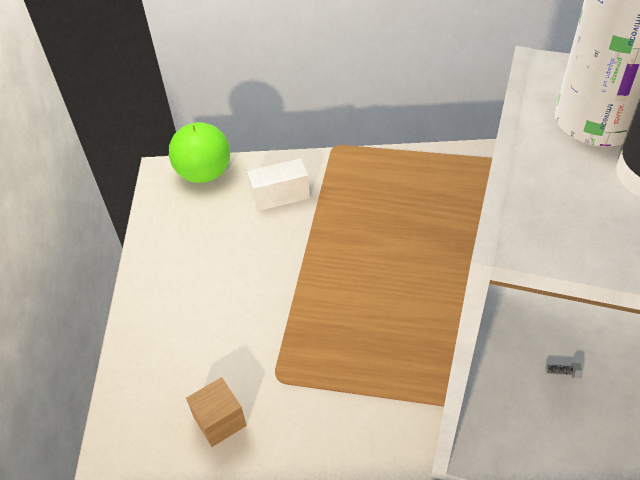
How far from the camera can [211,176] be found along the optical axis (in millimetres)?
942

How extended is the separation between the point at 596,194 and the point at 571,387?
325mm

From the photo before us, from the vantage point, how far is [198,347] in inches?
31.30

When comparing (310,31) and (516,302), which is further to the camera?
(310,31)

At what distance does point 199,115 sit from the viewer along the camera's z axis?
1280 millimetres

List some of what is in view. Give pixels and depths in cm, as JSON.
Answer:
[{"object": "bolt", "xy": [565, 370], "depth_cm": 72.4}]

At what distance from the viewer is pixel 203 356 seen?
30.98 inches

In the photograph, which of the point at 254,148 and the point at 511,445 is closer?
the point at 511,445

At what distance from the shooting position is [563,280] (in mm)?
420

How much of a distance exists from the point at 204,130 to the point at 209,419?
40.7 cm

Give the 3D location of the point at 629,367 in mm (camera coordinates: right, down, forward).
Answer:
(327, 135, 735)

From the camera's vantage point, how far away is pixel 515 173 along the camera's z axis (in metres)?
0.482

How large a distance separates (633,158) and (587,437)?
1.135ft

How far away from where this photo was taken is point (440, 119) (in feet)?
4.275

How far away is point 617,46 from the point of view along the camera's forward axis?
43.1cm

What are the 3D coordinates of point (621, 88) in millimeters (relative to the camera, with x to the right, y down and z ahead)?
(195, -98, 451)

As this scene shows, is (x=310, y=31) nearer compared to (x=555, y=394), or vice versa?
(x=555, y=394)

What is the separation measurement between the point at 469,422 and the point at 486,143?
44.9 centimetres
